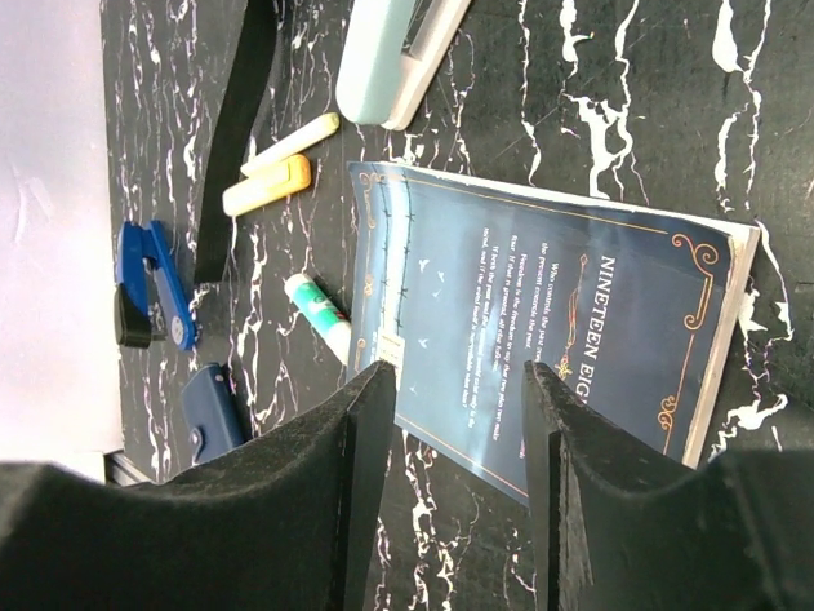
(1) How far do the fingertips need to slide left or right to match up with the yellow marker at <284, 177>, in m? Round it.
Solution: 0.13 meters left
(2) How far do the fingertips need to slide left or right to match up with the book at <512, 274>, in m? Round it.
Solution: 0.02 meters right
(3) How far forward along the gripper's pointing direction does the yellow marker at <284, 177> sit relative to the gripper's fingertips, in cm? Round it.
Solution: 24 centimeters
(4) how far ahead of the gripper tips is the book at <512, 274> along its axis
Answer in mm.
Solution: 89 millimeters
